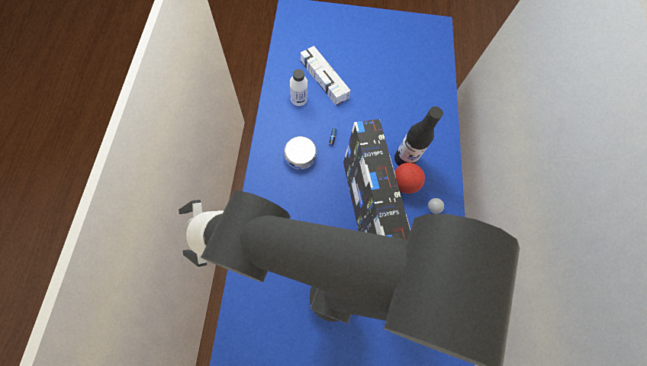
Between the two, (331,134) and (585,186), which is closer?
(585,186)

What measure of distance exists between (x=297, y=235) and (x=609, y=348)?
68.7 cm

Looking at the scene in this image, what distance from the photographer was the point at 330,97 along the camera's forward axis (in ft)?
3.184

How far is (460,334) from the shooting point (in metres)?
0.207

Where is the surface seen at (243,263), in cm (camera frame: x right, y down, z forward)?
(-8.9, 9.0, 37.5)

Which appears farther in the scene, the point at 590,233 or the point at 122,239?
the point at 122,239

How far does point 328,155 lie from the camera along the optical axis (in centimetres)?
91.4

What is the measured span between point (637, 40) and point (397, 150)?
1.693 feet

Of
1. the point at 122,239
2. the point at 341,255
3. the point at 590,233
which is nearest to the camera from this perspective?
the point at 341,255

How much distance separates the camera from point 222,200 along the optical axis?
1623 millimetres

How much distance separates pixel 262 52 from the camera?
82.72 inches

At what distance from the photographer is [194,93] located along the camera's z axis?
1.140 m

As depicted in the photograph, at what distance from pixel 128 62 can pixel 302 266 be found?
2.207 m

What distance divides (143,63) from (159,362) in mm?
910

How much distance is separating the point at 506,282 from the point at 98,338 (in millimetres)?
850

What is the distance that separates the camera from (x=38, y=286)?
1.547 m

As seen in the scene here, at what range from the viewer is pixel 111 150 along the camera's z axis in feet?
2.348

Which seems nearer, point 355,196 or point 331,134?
point 355,196

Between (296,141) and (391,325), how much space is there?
2.277 ft

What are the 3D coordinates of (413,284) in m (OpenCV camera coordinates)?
(0.063, 0.070, 0.234)

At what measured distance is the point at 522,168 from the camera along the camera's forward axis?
95.6cm

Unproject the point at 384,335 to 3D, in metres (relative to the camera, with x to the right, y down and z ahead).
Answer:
(0.138, 0.347, 0.761)

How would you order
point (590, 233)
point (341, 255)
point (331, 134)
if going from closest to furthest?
point (341, 255) < point (590, 233) < point (331, 134)
